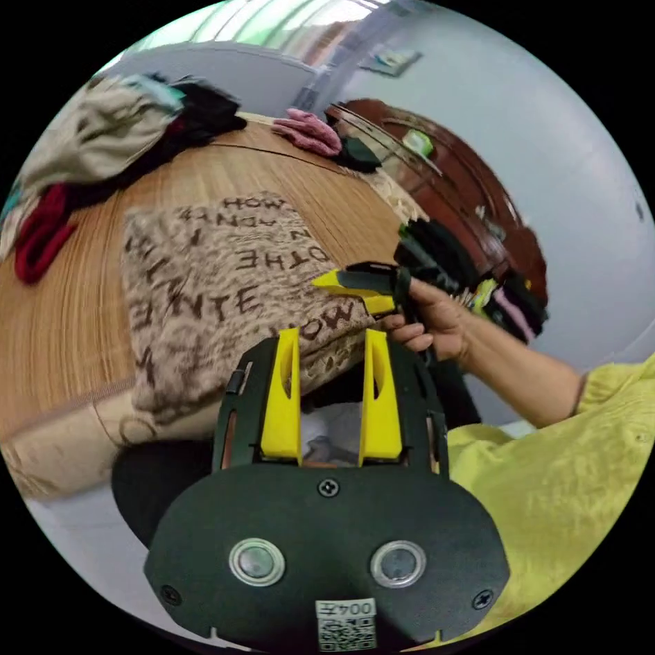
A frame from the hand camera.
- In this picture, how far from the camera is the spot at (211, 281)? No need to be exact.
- About 12 inches
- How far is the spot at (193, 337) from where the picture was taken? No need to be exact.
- About 9 inches
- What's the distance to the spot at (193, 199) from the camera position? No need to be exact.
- About 16 inches
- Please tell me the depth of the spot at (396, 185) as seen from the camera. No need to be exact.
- About 52 inches
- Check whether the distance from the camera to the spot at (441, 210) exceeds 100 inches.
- No
